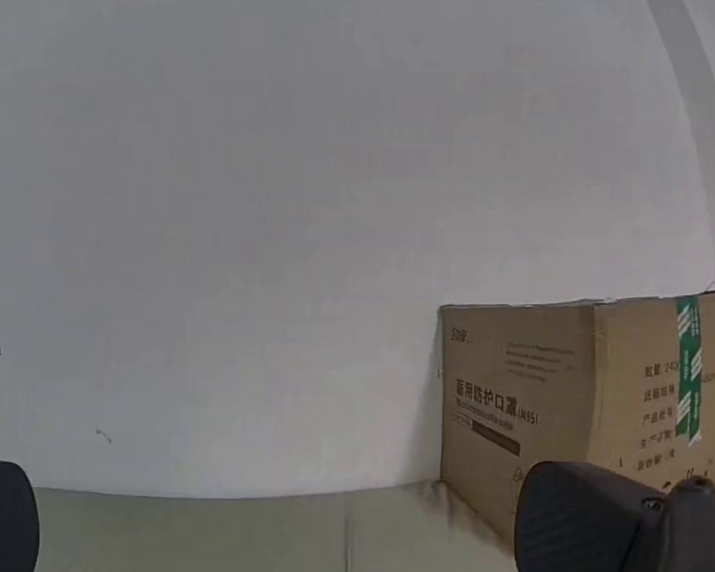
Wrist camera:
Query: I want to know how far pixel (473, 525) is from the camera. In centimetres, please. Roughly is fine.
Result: 89 cm.
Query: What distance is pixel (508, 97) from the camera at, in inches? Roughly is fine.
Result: 52 in.
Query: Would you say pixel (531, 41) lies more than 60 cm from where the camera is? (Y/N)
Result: Y.
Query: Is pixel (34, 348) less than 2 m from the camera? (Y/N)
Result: Y.
